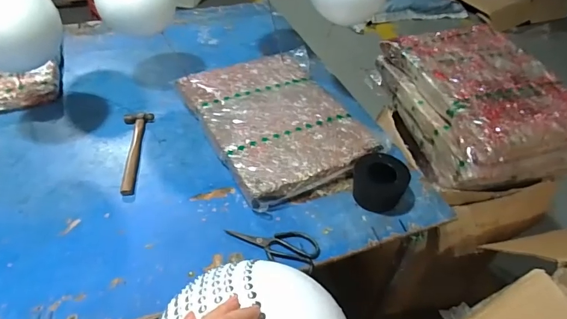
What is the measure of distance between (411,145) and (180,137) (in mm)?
647

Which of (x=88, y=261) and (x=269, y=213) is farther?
(x=269, y=213)

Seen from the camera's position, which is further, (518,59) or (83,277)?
(518,59)

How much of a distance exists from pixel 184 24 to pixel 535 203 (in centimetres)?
130.3

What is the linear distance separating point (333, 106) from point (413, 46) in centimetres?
35.2

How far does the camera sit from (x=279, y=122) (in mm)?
1012

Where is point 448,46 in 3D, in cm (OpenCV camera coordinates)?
(48.3, -33.2, 118.3)

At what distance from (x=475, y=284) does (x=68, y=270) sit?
1.239 m

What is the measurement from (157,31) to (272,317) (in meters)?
0.923

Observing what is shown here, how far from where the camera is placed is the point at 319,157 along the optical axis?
2.999ft

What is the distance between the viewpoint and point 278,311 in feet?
1.076

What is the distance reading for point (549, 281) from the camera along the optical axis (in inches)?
29.72

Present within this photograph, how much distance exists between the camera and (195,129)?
1092 millimetres

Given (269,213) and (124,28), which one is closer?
(269,213)

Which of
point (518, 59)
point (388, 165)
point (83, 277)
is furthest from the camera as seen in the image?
point (518, 59)

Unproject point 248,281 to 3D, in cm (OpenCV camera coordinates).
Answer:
(-3.1, 10.7, 35.1)

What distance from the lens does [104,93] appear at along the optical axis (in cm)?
118.5

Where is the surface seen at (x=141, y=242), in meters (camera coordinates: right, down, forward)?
(-0.283, 0.165, 0.795)

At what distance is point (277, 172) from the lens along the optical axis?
87.0cm

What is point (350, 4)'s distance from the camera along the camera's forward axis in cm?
96.3

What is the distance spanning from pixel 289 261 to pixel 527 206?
69.7 centimetres

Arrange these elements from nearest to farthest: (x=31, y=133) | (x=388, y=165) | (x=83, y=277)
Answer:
1. (x=83, y=277)
2. (x=388, y=165)
3. (x=31, y=133)

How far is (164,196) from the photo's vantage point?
883mm
